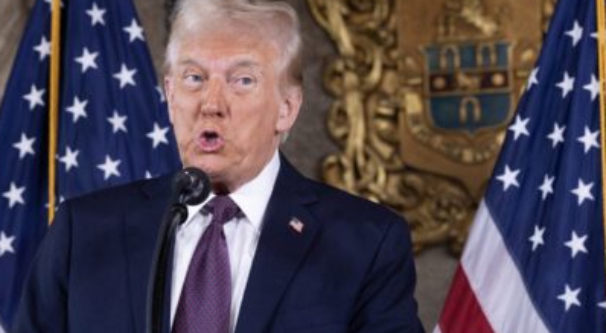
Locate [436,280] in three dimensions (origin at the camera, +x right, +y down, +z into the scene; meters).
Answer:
(0.41, 0.35, 8.16)

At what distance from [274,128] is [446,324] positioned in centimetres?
230

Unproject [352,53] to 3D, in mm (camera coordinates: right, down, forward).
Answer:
(153, -348, 8270)

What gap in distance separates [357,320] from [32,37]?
10.4 feet

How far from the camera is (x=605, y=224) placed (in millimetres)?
6677

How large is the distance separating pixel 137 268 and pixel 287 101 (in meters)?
0.45

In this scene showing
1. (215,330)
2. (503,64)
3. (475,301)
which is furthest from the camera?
(503,64)

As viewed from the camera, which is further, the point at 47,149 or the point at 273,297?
the point at 47,149

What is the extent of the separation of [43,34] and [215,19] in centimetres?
297

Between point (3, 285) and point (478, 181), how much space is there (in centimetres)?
163

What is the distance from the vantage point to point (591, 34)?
7.02m

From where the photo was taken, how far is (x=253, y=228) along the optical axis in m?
4.52

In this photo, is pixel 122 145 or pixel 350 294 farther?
pixel 122 145

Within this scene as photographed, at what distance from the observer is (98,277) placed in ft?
14.4

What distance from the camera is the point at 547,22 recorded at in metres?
8.04

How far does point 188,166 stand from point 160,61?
4.09 m

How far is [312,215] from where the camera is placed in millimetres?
4606

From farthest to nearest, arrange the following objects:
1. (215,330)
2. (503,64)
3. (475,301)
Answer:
(503,64)
(475,301)
(215,330)

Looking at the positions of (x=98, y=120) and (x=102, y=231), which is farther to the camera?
(x=98, y=120)

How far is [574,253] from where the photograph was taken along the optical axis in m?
6.76

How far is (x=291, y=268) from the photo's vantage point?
14.4ft

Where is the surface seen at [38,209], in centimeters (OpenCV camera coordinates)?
(-72, 12, 728)

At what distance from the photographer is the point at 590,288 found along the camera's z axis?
265 inches
